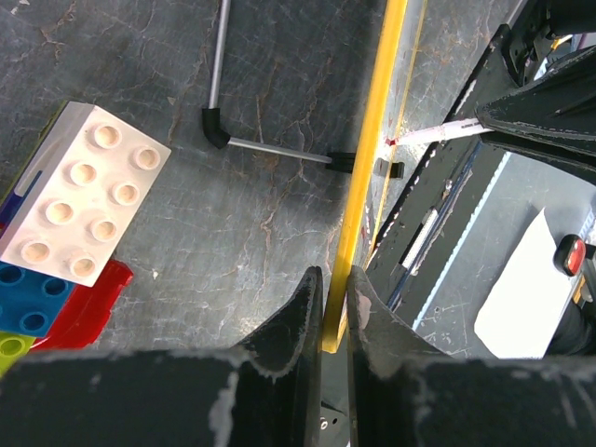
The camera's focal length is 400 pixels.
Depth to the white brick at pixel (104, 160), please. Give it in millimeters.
149
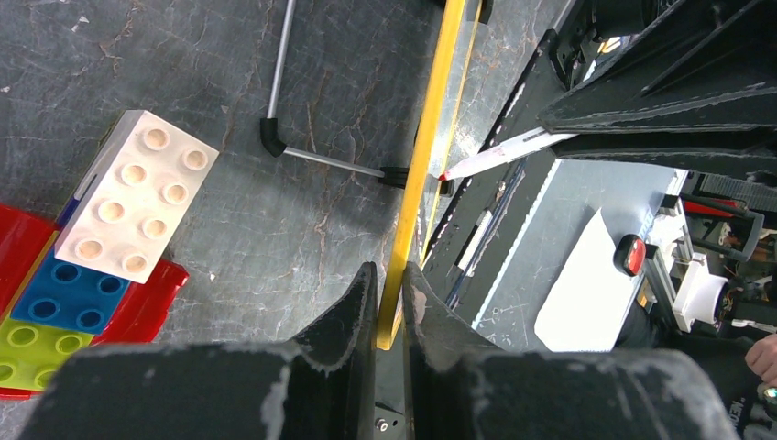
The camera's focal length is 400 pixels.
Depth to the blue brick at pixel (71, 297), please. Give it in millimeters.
162
